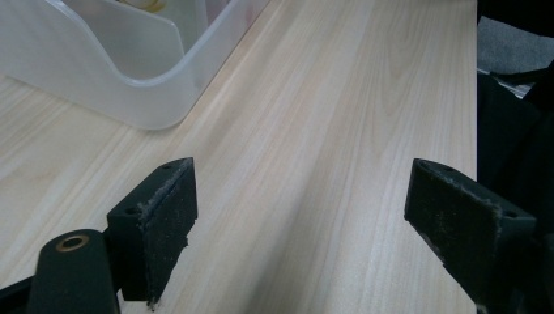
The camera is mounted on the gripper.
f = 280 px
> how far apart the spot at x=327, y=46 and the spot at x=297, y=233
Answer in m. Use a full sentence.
The spot at x=327, y=46 and the spot at x=297, y=233 sit about 0.163 m from each other.
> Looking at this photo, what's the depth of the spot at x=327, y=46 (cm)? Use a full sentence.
From the viewpoint of this photo, the spot at x=327, y=46 is 24.1 cm away.
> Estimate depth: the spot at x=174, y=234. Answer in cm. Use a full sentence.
The spot at x=174, y=234 lies at roughly 7.7 cm from the camera.
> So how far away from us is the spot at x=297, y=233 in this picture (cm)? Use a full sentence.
Seen from the camera, the spot at x=297, y=233 lies at a depth of 15.8 cm.
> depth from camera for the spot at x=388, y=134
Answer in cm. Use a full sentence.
The spot at x=388, y=134 sits 20.2 cm from the camera.
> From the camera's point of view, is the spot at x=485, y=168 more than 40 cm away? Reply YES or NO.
NO.
